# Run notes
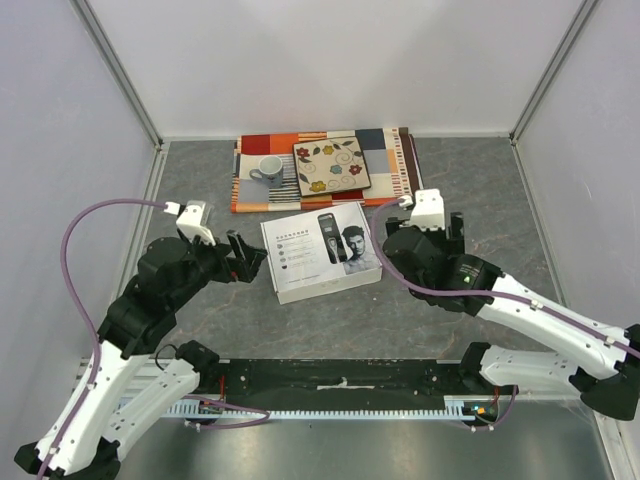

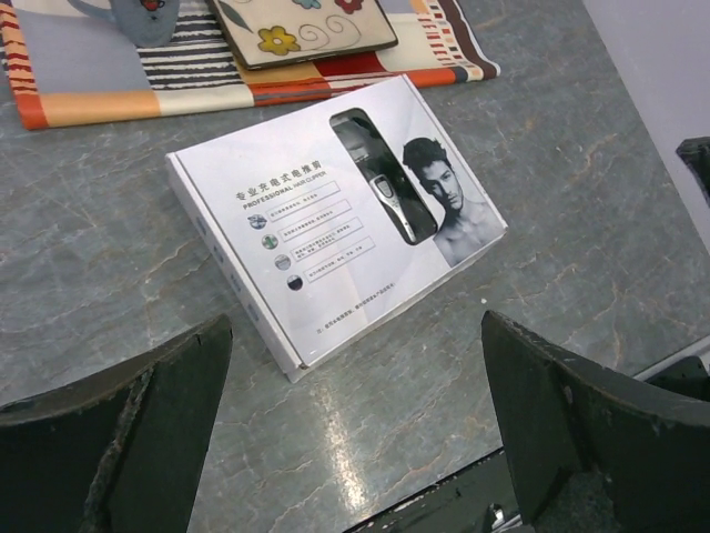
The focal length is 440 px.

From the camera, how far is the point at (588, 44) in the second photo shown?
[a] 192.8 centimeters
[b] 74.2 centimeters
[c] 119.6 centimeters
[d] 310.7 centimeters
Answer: b
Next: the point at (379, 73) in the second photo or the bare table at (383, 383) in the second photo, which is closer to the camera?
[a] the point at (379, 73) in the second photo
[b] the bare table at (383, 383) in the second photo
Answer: b
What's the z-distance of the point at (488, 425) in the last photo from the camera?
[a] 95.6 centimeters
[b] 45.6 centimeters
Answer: b
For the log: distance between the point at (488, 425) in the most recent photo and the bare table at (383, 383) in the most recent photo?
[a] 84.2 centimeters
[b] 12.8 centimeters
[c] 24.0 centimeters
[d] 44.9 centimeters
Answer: b
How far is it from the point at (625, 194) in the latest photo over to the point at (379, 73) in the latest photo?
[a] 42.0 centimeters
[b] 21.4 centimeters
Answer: a
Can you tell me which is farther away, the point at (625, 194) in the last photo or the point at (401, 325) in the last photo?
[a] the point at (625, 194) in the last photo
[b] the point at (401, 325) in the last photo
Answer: a
